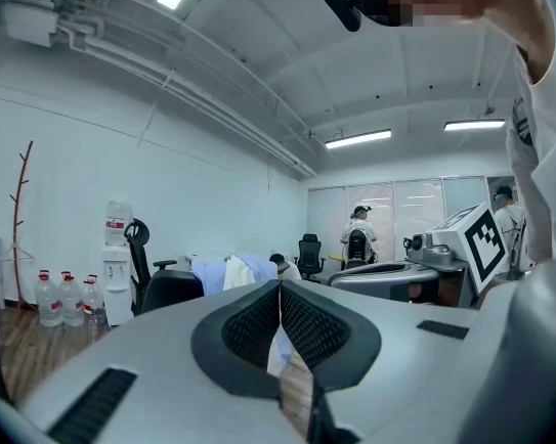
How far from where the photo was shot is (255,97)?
194.1cm

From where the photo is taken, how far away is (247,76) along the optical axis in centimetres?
191.5

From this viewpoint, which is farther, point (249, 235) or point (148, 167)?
point (249, 235)

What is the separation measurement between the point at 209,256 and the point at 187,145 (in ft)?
5.263

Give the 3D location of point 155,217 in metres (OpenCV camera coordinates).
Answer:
(-1.503, -0.027, 1.608)

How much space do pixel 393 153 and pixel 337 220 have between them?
2.076 meters

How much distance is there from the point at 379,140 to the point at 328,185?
1.714 metres

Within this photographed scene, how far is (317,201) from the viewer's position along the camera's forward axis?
3.982 m

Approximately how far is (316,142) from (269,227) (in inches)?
97.20

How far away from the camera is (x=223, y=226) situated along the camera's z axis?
241.4 cm

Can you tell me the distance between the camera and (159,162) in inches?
61.95

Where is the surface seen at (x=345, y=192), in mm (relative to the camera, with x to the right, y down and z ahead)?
(1651, -692, 3552)

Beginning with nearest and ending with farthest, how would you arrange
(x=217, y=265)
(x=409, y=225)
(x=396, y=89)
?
(x=217, y=265) → (x=396, y=89) → (x=409, y=225)

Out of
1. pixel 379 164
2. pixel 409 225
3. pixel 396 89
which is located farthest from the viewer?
pixel 379 164

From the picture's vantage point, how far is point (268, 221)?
3.226 meters

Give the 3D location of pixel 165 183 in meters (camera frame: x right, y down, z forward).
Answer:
(-1.436, -0.462, 1.672)

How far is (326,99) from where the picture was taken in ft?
7.850

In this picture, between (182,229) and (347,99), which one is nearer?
(182,229)

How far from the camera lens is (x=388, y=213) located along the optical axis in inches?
116.50

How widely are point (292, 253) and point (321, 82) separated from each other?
372.8 centimetres

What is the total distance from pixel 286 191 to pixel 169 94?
9.893 ft

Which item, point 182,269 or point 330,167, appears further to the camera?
point 330,167

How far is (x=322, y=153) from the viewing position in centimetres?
391.7
